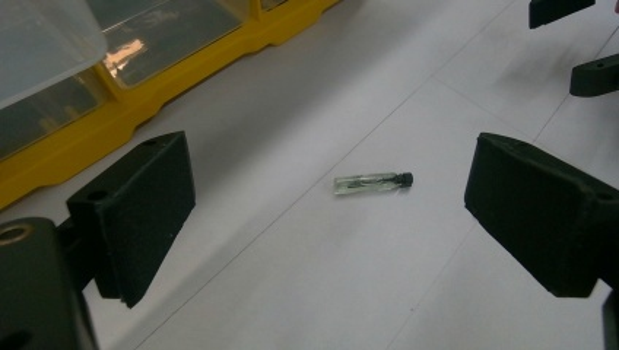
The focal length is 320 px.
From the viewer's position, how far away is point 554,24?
1.030 feet

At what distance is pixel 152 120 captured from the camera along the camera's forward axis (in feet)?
0.748

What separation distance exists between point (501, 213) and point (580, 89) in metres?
0.179

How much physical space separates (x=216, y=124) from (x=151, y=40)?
9.5cm

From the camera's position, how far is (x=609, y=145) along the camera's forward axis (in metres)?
0.241

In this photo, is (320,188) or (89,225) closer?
(89,225)

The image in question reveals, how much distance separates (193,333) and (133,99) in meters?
0.148

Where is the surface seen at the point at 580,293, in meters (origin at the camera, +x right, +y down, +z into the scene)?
(0.058, 0.025, 0.067)

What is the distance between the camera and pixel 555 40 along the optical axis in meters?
0.302

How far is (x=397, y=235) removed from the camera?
0.639 ft

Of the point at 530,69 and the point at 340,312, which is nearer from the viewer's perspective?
the point at 340,312

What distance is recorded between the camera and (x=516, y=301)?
0.179 meters

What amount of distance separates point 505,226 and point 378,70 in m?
0.211

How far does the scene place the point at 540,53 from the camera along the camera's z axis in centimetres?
29.1

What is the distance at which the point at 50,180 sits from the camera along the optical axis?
0.191 metres

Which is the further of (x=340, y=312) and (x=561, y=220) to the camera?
(x=340, y=312)

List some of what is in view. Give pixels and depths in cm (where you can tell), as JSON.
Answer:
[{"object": "clear drawer", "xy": [44, 44]}, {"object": "vial", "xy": [373, 181], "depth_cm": 20.8}]

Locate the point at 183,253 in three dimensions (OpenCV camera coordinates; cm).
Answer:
(-7.3, 4.5, 18.2)
